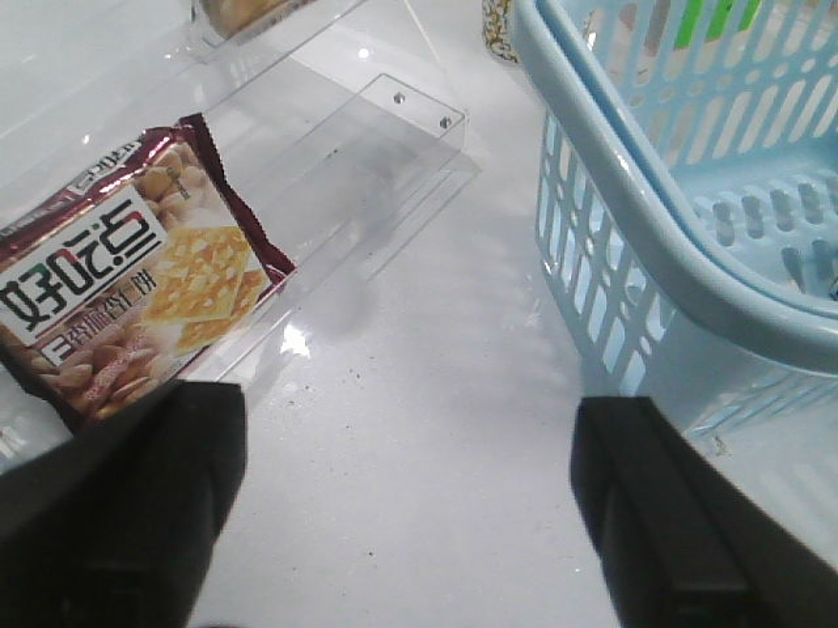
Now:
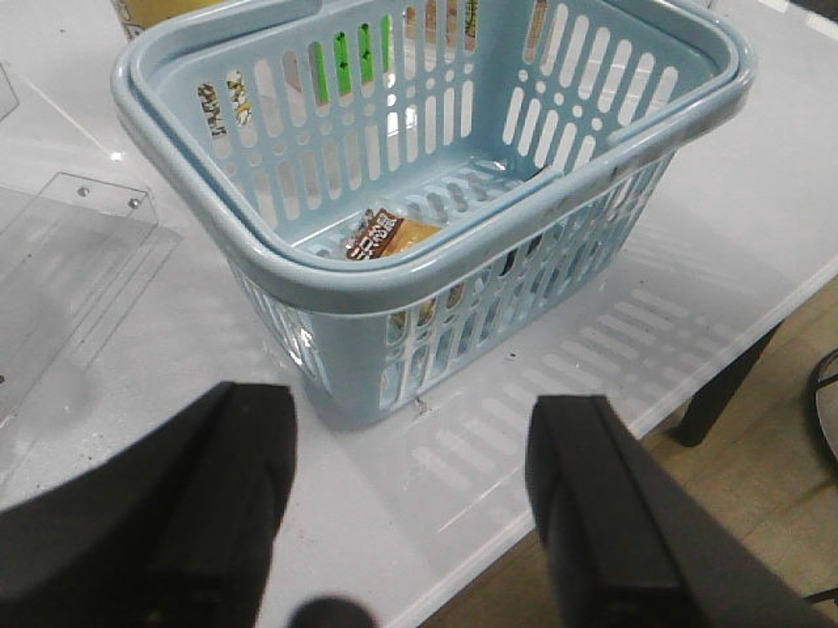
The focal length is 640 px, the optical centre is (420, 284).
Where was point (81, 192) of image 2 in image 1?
[397, 99]
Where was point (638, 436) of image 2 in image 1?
out of view
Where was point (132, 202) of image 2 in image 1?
[445, 121]
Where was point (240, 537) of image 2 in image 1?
on the gripper
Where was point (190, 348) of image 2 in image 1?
[469, 293]
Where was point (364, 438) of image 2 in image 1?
hidden
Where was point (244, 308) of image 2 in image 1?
[531, 265]
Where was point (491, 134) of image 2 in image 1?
out of view
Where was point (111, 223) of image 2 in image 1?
[416, 137]
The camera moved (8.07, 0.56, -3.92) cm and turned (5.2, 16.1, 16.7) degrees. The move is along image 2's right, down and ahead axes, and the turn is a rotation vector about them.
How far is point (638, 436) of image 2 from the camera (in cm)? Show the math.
Same point in image 1: out of view, so can't triangulate
Estimated depth ≈ 41.3 cm
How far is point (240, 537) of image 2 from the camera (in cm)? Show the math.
Same point in image 1: it moves with the camera, so can't triangulate
Estimated depth ≈ 8.0 cm
